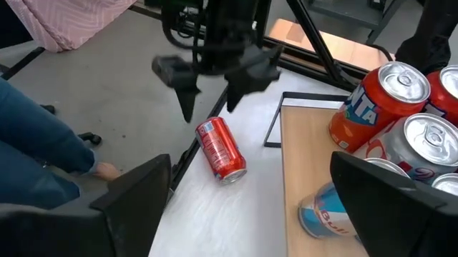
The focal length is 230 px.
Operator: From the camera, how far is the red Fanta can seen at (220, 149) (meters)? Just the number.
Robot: 0.418
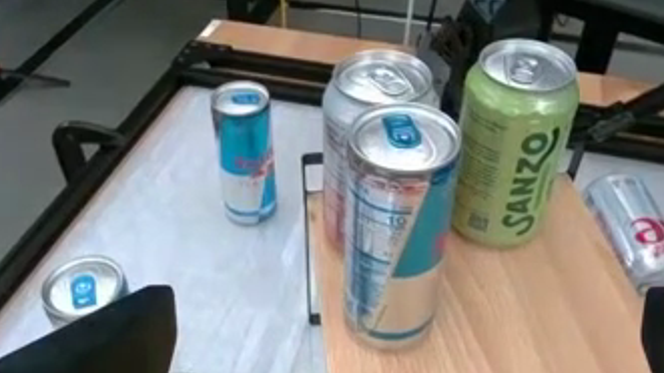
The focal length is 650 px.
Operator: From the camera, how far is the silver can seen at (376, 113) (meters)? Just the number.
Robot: 0.309
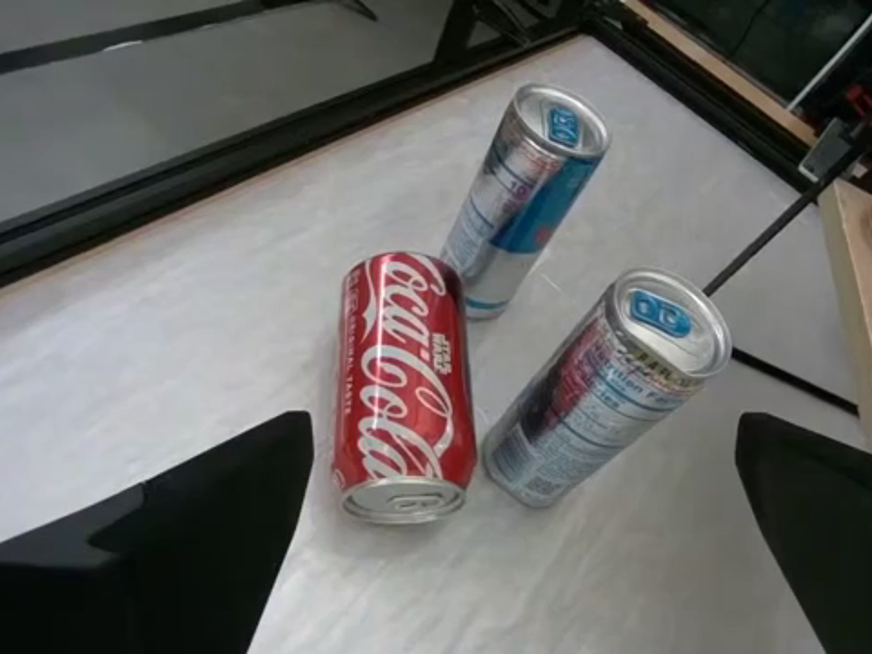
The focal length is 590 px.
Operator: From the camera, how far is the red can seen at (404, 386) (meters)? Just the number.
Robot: 0.248
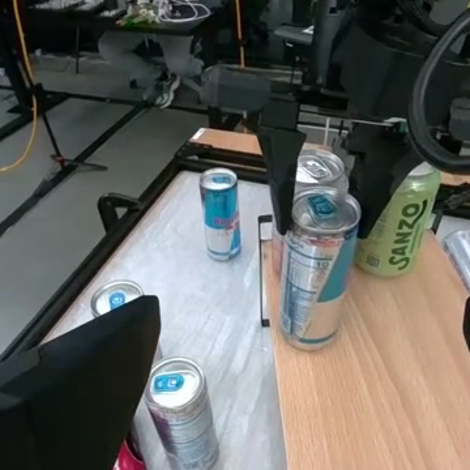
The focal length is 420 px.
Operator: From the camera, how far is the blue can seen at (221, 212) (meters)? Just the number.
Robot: 0.589
